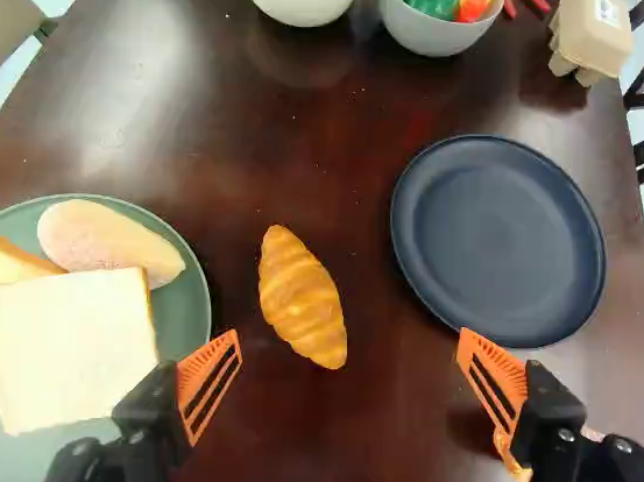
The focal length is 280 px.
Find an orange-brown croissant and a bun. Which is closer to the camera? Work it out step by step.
Orange-brown croissant: pixel (301, 297), depth ≈ 23.2 cm
Bun: pixel (108, 241), depth ≈ 20.8 cm
Comparison: 20.8 < 23.2
Closer: bun
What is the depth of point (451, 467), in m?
0.255
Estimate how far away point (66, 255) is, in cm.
20.2
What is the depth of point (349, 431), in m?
0.252
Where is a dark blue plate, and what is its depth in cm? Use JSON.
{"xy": [497, 239], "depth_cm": 32.1}
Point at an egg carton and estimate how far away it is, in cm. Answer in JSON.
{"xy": [591, 37], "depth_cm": 35.9}
